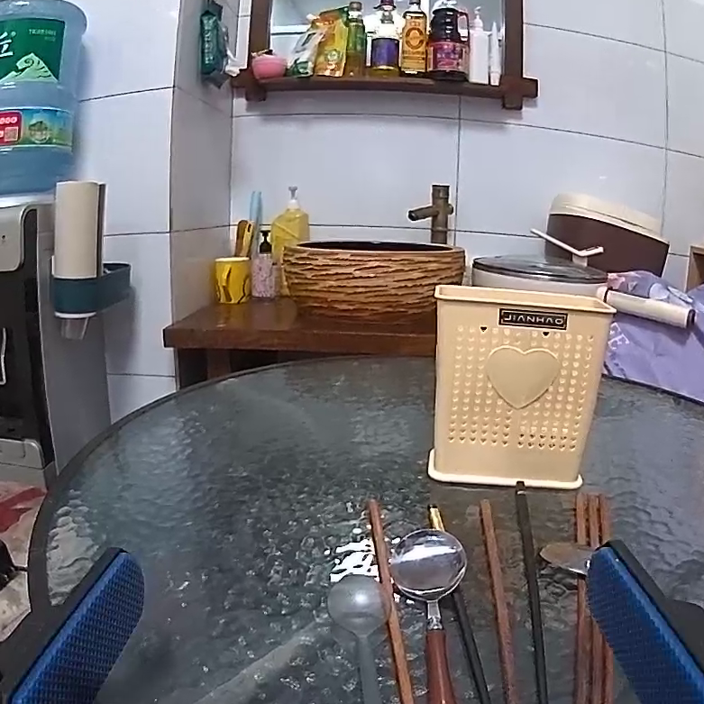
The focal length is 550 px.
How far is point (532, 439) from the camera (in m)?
0.433
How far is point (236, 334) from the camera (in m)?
1.005
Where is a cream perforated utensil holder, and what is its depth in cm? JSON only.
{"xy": [520, 358], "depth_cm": 41.1}
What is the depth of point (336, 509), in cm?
40.7
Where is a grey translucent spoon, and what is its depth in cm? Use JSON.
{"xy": [355, 602], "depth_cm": 30.2}
